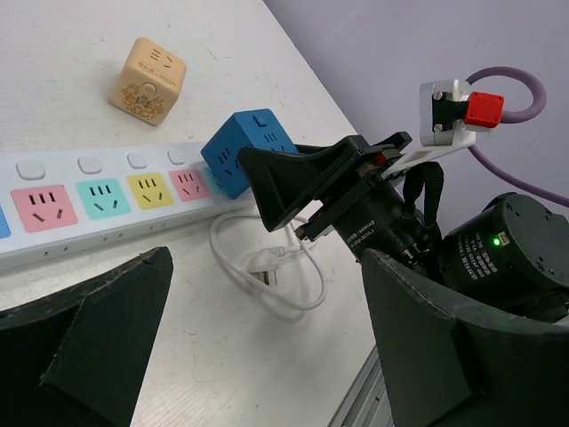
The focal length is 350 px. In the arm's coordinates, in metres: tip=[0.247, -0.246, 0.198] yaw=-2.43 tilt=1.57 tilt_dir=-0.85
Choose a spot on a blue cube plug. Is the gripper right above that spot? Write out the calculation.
Blue cube plug: pixel (255, 128)
Where the gripper would land: (121, 359)
Offset right in the picture: about 0.026 m
Offset up in the picture: about 0.179 m
Picture right, in the arm's axes = (cos(yaw), sin(yaw)) = (cos(-2.43), sin(-2.43)) = (-0.757, -0.653)
Picture up, in the arm's axes = (-sin(yaw), cos(yaw)) = (0.653, -0.757)
Move = offset right * picture right + offset up * picture up = 0.026 * (-0.757, -0.653) + 0.179 * (0.653, -0.757) = (0.097, -0.152) m
Target = tip + move = (0.247, -0.246) + (0.097, -0.152) = (0.344, -0.398) m
Distance to move = sqrt(0.097^2 + (-0.152)^2) = 0.180 m
Lined up (within 0.02 m)? 0.180 >= 0.02, so no
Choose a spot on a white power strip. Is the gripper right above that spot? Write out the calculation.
White power strip: pixel (69, 200)
Where the gripper would land: (121, 359)
Offset right in the picture: about -0.079 m
Offset up in the picture: about 0.091 m
Picture right, in the arm's axes = (cos(yaw), sin(yaw)) = (cos(-2.43), sin(-2.43)) = (-0.757, -0.653)
Picture up, in the arm's axes = (-sin(yaw), cos(yaw)) = (0.653, -0.757)
Move = offset right * picture right + offset up * picture up = -0.079 * (-0.757, -0.653) + 0.091 * (0.653, -0.757) = (0.119, -0.017) m
Target = tip + move = (0.247, -0.246) + (0.119, -0.017) = (0.366, -0.263) m
Distance to move = sqrt(0.119^2 + (-0.017)^2) = 0.120 m
Lined up (within 0.02 m)? 0.120 >= 0.02, so no
